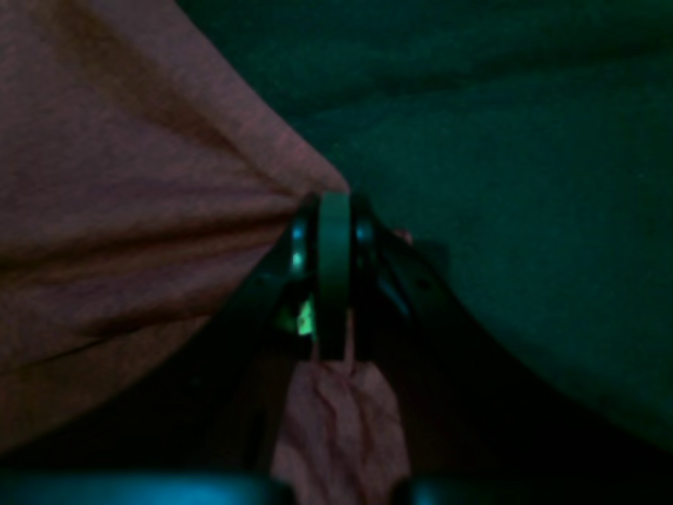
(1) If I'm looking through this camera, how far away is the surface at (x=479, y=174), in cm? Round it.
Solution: 14 cm
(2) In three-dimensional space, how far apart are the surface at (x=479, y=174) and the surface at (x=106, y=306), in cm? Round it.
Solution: 14 cm
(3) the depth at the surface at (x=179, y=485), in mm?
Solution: 40 mm
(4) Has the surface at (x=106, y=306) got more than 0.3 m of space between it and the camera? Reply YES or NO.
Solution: NO
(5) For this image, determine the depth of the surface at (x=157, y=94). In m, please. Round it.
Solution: 0.13 m
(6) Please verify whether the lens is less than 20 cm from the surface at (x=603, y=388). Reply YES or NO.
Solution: YES
